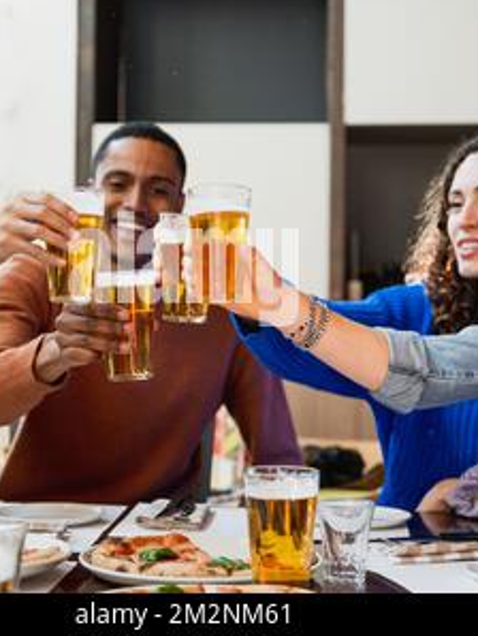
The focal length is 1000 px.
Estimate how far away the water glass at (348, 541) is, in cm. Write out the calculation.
Edge pixels: (346, 500), (342, 592)
Real size ~ 7.9 cm
Size in the image = sqrt((346 - 342)**2 + (592 - 500)**2) = 92 px
Distance from the camera = focal length * real size / size in the image = 1000 * 7.9 / 92 = 85.9 cm
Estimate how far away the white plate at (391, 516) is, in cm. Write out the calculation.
Edge pixels: (371, 514), (410, 518)
Real size ~ 4.5 cm
Size in the image = sqrt((410 - 371)**2 + (518 - 514)**2) = 39 px
Distance from the camera = focal length * real size / size in the image = 1000 * 4.5 / 39 = 115.4 cm
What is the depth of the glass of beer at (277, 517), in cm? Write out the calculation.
Edge pixels: (282, 465), (282, 583)
Real size ~ 10.1 cm
Size in the image = 583 - 465 = 118 px
Distance from the camera = focal length * real size / size in the image = 1000 * 10.1 / 118 = 85.6 cm
